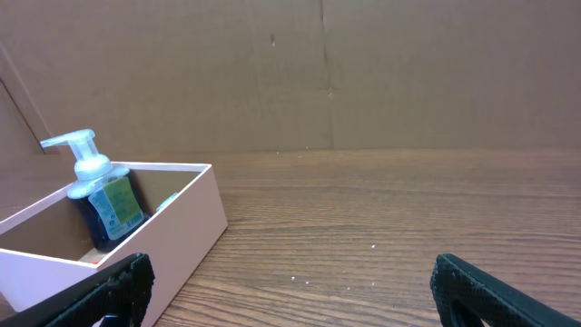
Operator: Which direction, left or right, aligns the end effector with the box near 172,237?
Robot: left
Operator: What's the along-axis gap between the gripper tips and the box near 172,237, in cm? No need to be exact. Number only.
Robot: 19
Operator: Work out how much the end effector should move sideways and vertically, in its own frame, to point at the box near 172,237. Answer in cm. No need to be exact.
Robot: 13 left, 14 down
